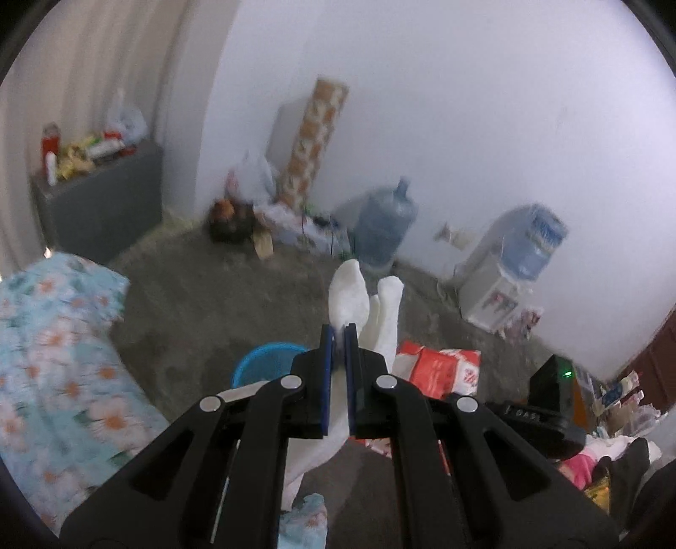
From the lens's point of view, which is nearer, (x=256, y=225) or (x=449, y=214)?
(x=256, y=225)

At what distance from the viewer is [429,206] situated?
132.1 centimetres

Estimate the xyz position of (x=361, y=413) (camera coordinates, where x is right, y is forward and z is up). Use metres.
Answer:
(0.007, 0.067, -0.042)

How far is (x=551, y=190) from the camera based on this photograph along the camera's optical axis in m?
1.036

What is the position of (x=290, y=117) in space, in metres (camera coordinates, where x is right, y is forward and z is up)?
(-0.270, 1.260, 0.853)

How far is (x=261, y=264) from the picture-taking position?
1.094 meters

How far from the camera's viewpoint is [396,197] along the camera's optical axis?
1.198m

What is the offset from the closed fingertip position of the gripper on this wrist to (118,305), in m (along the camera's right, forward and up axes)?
(-0.464, 0.267, -0.039)

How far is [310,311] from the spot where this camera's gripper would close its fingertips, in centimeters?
88.6

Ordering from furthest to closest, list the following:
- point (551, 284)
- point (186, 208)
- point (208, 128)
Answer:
1. point (551, 284)
2. point (186, 208)
3. point (208, 128)

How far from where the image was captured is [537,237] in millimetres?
979

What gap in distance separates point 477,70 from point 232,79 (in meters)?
1.134

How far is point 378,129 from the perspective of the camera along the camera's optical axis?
1.166 metres

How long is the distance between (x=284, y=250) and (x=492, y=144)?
1189mm

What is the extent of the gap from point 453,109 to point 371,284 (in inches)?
38.60

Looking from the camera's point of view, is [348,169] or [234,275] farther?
[348,169]

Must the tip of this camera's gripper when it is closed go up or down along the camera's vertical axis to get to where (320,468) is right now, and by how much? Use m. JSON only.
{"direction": "down", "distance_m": 0.518}

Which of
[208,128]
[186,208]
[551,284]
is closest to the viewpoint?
[208,128]

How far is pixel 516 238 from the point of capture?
1.093 meters

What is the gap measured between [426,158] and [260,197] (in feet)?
2.884

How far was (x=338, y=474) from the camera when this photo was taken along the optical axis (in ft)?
1.861

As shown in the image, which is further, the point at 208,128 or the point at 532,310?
the point at 532,310

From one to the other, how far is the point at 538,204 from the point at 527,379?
101.0 cm

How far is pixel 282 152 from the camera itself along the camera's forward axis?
1.393m

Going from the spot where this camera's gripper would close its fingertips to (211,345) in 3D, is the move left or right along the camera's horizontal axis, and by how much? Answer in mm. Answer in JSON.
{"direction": "left", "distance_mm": 409}

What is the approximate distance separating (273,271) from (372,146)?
0.796 m

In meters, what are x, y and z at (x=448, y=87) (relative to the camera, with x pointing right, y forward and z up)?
(0.535, 0.953, 0.889)
